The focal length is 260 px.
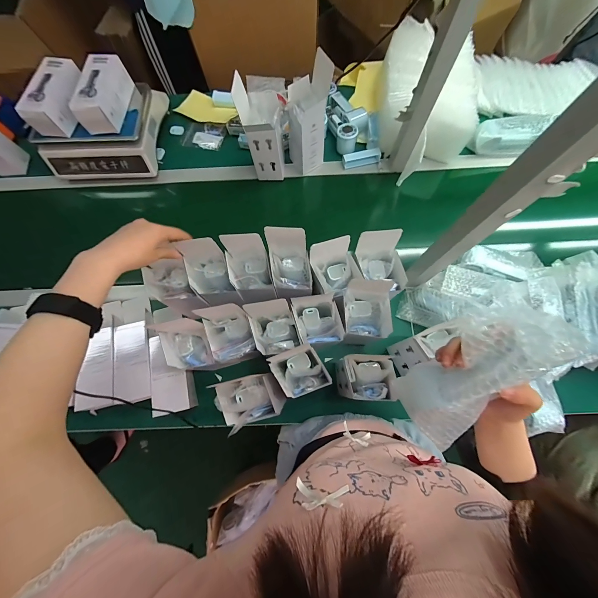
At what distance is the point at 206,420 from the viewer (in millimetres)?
609

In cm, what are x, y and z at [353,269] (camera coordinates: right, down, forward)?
(10.2, -5.4, 49.1)

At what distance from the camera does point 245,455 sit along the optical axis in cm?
131.4

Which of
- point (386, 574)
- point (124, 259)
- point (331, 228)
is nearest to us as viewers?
point (386, 574)

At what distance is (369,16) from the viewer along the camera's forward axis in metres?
1.091

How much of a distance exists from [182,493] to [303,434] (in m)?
1.180

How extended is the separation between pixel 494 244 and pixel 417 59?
906 mm

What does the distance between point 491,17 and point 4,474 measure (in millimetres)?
1925

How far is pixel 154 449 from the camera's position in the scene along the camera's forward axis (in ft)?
4.201

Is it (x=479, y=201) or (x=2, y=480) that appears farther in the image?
(x=479, y=201)

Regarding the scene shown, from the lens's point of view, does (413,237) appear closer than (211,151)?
No

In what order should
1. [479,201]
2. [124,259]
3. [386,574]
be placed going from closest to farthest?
[386,574] < [124,259] < [479,201]

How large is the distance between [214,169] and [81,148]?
12.82 inches

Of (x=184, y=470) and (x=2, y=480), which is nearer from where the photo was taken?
(x=2, y=480)

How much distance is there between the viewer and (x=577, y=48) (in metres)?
0.893

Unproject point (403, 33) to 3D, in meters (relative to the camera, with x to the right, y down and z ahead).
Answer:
(0.271, -0.684, 0.678)

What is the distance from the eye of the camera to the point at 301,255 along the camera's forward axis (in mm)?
490

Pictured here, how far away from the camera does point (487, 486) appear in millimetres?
238

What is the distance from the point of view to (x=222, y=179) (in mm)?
759

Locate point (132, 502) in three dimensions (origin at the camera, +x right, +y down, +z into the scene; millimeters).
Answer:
(-757, 924, 1193)

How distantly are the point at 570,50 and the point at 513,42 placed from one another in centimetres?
59.3

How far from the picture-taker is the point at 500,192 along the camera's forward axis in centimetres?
34.2

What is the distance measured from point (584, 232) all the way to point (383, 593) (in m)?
1.280
